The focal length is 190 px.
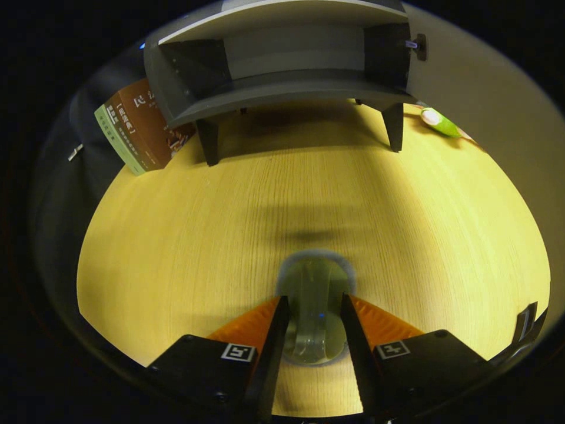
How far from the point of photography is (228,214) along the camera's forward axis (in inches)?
10.40

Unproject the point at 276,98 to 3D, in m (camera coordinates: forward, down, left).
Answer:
(0.211, -0.168, 0.015)

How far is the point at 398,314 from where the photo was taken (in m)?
0.143

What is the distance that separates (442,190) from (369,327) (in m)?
0.257

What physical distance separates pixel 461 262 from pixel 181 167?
0.519 metres

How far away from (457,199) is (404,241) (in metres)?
0.132

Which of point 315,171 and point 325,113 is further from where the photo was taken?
point 325,113

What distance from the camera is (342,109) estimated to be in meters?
0.415

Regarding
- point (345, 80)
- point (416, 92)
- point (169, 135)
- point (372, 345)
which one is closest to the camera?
point (372, 345)

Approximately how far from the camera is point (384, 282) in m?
0.168

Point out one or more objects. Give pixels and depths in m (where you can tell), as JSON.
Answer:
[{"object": "wooden tabletop", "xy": [179, 247], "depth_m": 0.246}, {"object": "small handle", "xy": [412, 44]}, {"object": "small grey cabinet", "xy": [285, 65]}, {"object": "book", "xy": [135, 126]}]

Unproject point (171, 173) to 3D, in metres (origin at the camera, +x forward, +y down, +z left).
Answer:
(0.365, -0.097, 0.246)

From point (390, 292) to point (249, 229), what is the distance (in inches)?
7.29

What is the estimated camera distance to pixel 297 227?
0.230 metres

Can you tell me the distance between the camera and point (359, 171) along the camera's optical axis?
0.262 m

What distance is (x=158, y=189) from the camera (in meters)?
0.342

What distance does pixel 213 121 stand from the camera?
11.34 inches

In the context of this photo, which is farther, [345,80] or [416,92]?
[345,80]
